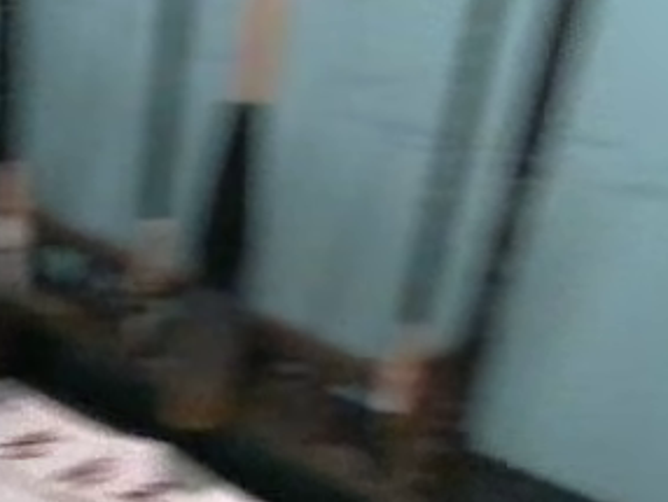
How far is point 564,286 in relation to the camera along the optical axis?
44.5 cm

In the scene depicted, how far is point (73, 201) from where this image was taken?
22.62 inches

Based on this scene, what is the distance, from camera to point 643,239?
42.2 cm

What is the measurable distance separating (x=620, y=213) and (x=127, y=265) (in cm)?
22.4

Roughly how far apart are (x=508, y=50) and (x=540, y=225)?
3.31 inches

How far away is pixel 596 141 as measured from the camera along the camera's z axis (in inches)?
16.45

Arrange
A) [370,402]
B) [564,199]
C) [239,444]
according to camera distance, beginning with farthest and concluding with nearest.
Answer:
[370,402]
[239,444]
[564,199]

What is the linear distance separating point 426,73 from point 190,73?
13.9 centimetres

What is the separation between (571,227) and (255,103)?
181mm

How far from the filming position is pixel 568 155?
1.395ft

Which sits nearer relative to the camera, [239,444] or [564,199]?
[564,199]

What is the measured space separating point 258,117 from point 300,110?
15.9 centimetres

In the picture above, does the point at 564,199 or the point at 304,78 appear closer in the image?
the point at 564,199

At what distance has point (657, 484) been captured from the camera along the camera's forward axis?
454mm

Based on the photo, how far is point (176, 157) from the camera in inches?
20.88

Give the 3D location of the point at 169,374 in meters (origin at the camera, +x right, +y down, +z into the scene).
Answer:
(-0.067, 0.050, 0.372)

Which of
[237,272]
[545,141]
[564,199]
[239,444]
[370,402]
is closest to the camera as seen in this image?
[545,141]

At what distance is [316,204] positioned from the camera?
49.8cm

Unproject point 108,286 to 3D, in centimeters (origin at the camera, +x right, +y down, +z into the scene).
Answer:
(-10.5, 1.6, 42.5)

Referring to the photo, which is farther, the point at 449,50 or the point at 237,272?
the point at 449,50

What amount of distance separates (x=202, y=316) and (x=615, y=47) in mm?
213

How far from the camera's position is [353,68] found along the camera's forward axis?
1.523 ft

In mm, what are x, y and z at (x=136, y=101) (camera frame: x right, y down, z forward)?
(-114, -87, 530)
